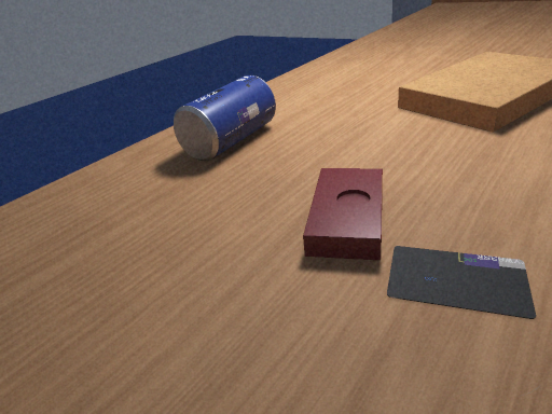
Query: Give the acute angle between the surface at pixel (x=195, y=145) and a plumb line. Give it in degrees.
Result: 0
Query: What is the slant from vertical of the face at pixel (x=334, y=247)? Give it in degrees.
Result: 0
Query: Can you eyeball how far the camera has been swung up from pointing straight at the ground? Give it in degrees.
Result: 57
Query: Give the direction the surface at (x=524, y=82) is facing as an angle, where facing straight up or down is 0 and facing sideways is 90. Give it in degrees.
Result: 0
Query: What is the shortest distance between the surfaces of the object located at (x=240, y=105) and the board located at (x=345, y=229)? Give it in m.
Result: 0.125
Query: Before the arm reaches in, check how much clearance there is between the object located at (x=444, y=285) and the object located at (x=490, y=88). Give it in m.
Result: 0.219
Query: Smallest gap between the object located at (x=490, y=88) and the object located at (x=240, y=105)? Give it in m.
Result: 0.161
